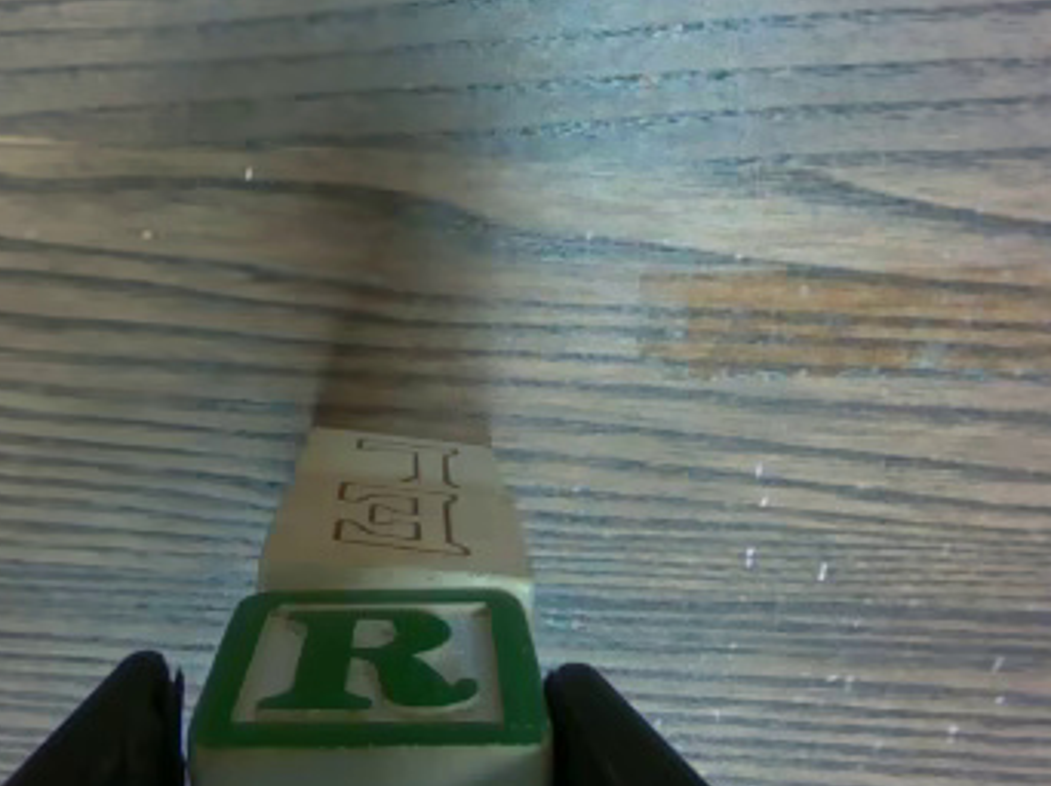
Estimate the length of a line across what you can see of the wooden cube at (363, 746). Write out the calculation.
Physical size ≈ 2.9 cm
Edge pixels: (192, 746), (548, 746)
Apparent size = 548 - 192 = 356 px
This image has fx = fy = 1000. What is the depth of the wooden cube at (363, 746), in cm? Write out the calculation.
Distance from the camera = focal length × physical size / apparent size = 1000 × 2.9 / 356 = 8.1 cm
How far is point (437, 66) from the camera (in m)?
0.155
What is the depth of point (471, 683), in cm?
8.9
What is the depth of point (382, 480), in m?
0.139
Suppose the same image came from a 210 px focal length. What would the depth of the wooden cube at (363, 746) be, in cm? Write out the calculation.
Distance from the camera = focal length × physical size / apparent size = 210 × 2.9 / 356 = 1.7 cm
